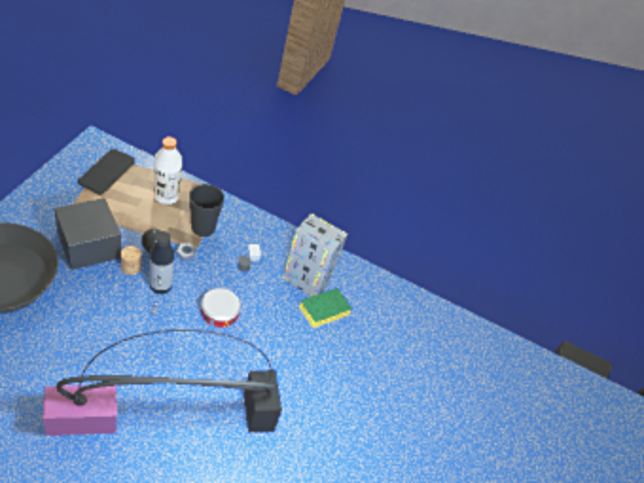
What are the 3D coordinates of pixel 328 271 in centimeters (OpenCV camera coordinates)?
(1.4, 6.6, 150.8)

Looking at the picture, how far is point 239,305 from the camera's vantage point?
1.449 meters

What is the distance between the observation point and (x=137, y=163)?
1.723 m

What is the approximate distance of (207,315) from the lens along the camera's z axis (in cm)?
141.9

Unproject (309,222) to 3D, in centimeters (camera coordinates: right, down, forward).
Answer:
(-2.7, -3.9, 147.3)

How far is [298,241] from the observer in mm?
1470

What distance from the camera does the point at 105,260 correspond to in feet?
4.875

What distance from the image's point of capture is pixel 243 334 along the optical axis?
4.734ft

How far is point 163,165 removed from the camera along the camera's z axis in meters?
1.567

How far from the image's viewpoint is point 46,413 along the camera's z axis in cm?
114.3

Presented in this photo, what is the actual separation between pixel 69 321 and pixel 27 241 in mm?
228

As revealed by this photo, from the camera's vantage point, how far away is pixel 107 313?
4.595ft

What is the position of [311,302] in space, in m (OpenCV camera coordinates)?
(-0.022, 0.132, 1.509)
